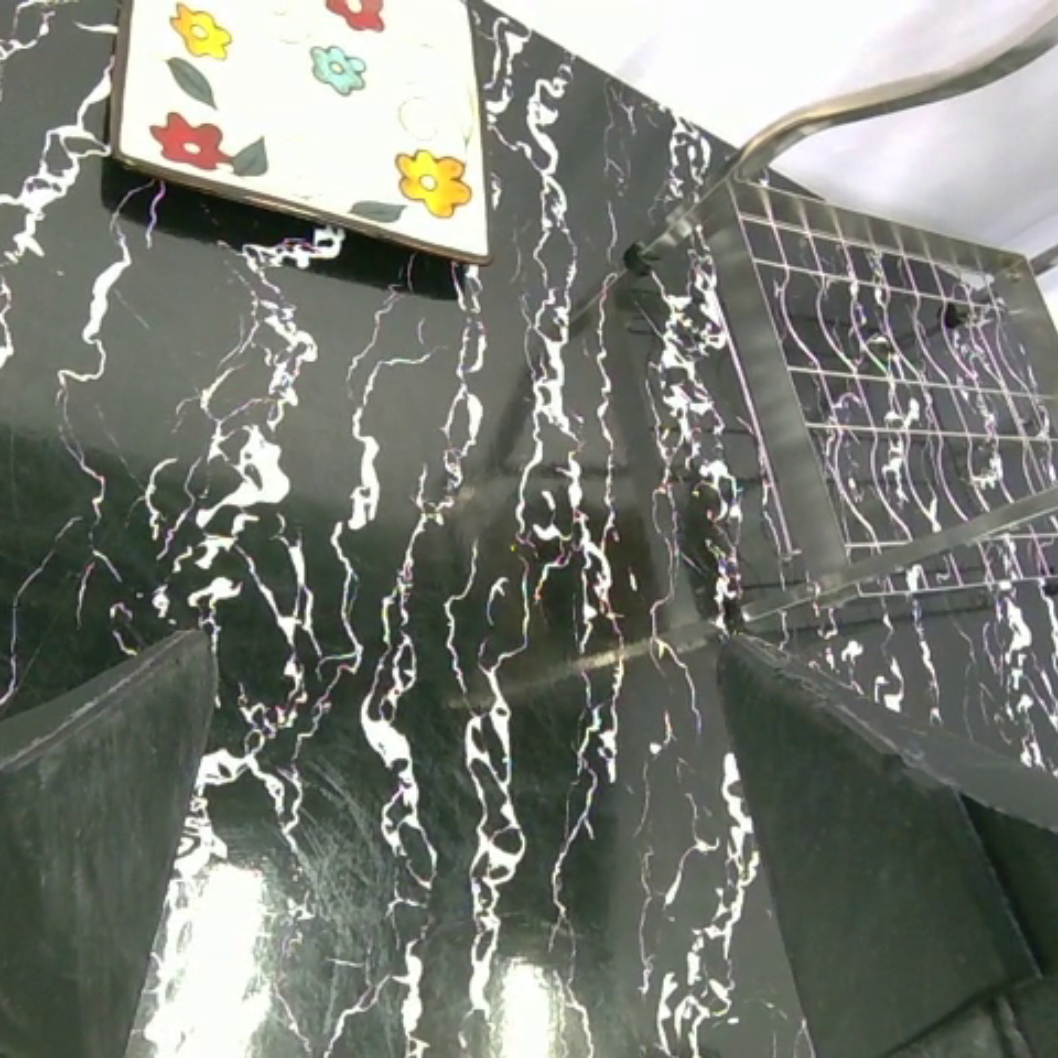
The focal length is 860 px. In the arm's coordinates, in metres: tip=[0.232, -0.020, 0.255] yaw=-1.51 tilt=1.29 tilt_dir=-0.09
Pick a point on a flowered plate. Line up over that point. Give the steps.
Flowered plate: pixel (331, 111)
Spot straight below the gripper: (192, 782)
Offset right in the image: about 0.023 m
Offset up in the image: about 0.375 m
Image right, in the arm's axes = (cos(yaw), sin(yaw)) = (cos(-1.51), sin(-1.51)) = (0.061, -0.998)
Image up, in the arm's axes = (-sin(yaw), cos(yaw)) = (0.998, 0.061)
Move = offset right * image right + offset up * image up = 0.023 * (0.061, -0.998) + 0.375 * (0.998, 0.061) = (0.376, 0.000) m
Goal = tip + move = (0.232, -0.020) + (0.376, 0.000) = (0.608, -0.020) m
Distance to move = sqrt(0.376^2 + 0.000^2) = 0.376 m
Lined up before moving (within 0.02 m)? 0.376 >= 0.02, so no
